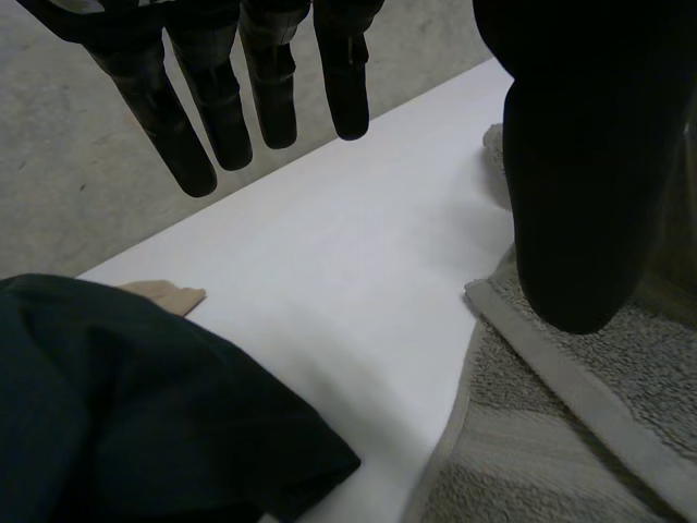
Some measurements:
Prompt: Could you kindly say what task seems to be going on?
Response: Possibly handling or sorting cloth items.

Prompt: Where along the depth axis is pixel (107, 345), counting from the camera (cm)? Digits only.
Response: 22.5

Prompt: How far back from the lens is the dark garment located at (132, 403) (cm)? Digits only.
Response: 22.1

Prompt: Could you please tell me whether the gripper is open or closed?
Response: It is open.

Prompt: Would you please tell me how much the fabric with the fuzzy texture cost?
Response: Sorry, the photo can't show that.

